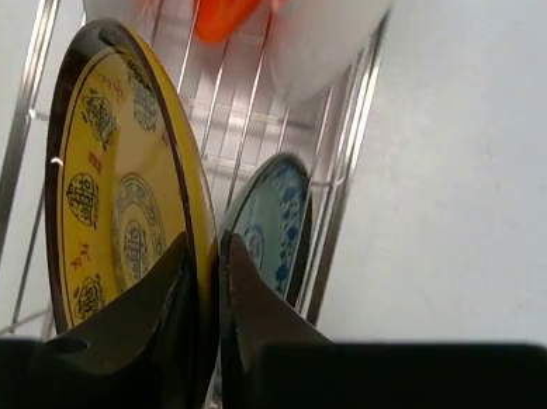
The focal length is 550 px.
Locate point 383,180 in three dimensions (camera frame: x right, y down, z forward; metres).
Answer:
(0.082, -0.018, 0.421)

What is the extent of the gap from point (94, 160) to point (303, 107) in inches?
9.00

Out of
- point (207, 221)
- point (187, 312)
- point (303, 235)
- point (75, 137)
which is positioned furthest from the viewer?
point (303, 235)

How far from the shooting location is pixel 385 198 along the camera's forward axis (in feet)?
1.381

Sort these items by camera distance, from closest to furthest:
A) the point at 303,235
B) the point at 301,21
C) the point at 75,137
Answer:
1. the point at 75,137
2. the point at 301,21
3. the point at 303,235

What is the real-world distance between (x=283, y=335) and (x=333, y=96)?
0.352 metres

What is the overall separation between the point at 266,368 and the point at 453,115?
415 mm

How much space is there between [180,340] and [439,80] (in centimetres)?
37.4

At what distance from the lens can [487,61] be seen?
0.419m

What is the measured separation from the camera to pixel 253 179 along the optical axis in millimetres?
286

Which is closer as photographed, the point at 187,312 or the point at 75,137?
the point at 187,312

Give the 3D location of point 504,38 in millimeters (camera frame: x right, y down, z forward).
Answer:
(172, -124, 418)

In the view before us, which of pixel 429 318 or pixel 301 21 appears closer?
pixel 301 21

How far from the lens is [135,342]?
0.076m

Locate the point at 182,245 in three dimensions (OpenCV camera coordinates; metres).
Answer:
(-0.022, 0.010, 0.130)

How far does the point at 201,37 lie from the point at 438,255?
23.7 centimetres

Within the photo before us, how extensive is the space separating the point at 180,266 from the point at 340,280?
0.318 metres

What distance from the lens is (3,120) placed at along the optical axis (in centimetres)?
41.9

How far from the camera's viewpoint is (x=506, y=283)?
422 mm

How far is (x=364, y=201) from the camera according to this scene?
42.1 centimetres

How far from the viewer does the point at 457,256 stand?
42.2cm

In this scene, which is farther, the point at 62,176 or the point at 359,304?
the point at 359,304

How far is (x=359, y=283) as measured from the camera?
0.422 metres
